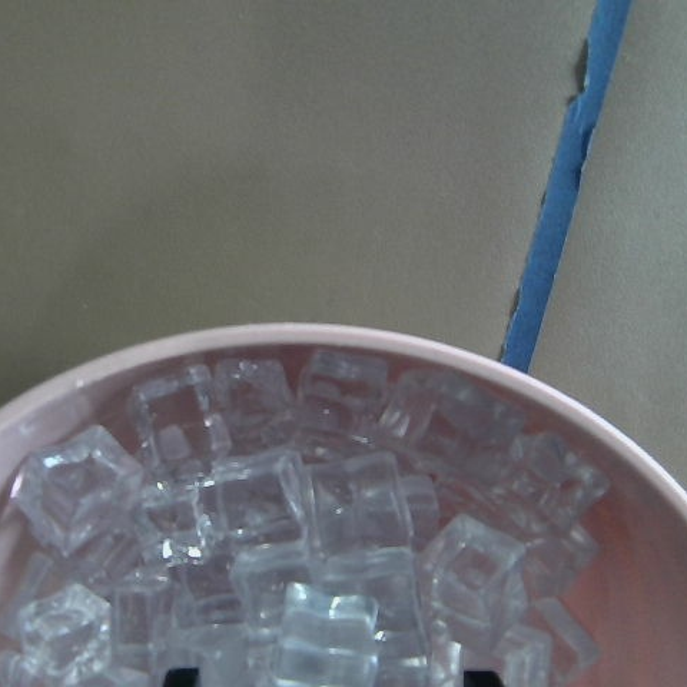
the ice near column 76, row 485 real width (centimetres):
3
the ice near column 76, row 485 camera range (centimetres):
17
